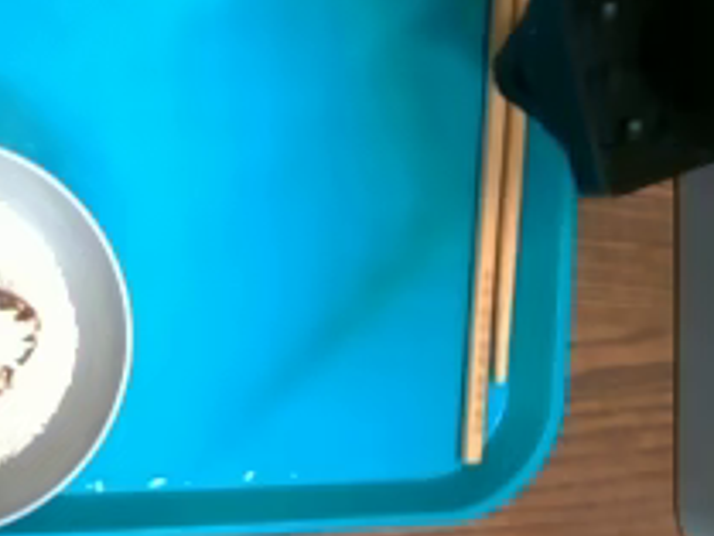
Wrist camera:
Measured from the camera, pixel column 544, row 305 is 0.440 m away.
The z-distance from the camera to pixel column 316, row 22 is 0.407 m.
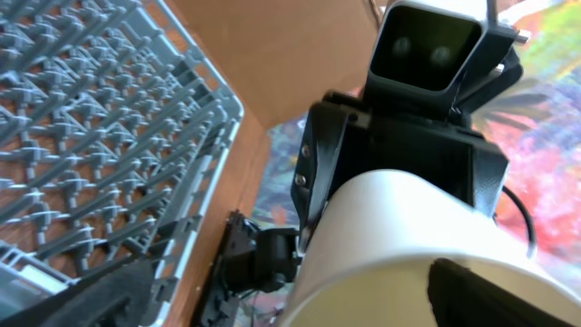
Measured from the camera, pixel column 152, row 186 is 0.462 m away.
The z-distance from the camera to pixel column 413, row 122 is 0.170 m.
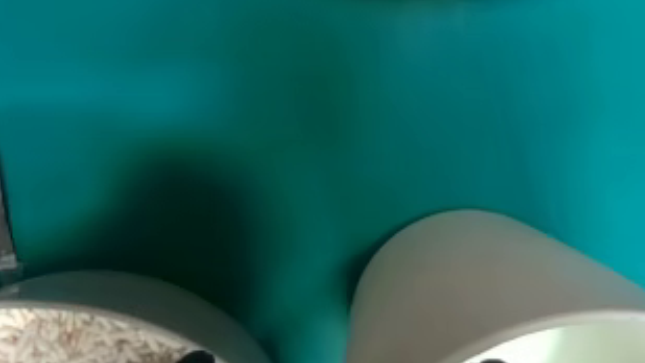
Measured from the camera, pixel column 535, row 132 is 0.171 m away.
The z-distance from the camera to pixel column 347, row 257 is 0.178 m.
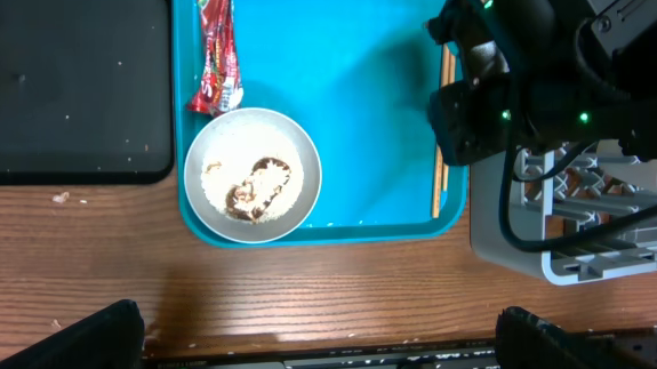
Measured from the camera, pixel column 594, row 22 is 0.178 m away.
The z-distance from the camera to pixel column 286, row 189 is 0.353 m.
